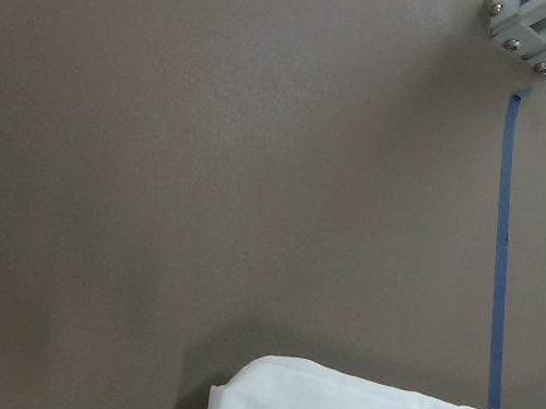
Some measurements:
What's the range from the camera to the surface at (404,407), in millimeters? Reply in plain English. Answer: In this image, the depth of the surface at (404,407) is roughly 263 mm.
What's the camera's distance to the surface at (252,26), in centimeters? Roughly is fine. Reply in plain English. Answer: From where the picture was taken, the surface at (252,26) is about 29 cm away.
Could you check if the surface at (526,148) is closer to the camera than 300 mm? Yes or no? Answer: no
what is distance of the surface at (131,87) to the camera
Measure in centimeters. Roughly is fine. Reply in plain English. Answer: Looking through the camera, the surface at (131,87) is about 24 cm away.
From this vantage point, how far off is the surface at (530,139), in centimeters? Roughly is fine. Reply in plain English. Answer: The surface at (530,139) is at a depth of 39 cm.
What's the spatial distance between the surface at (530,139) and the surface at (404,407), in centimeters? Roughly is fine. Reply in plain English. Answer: Between the surface at (530,139) and the surface at (404,407), the distance is 22 cm.
